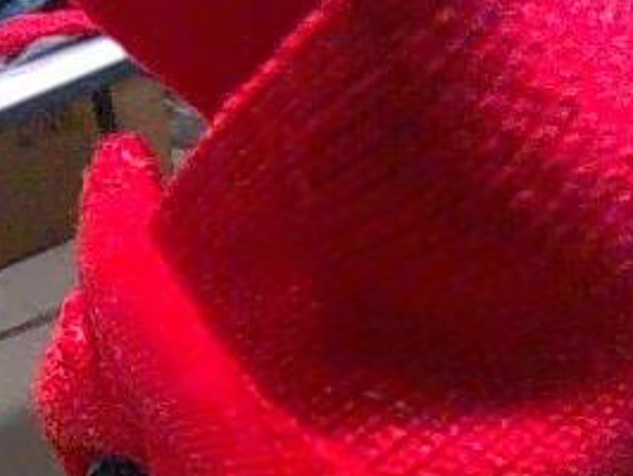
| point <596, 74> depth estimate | 2 inches |
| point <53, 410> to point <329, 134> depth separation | 1 inch |
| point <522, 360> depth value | 2 inches |
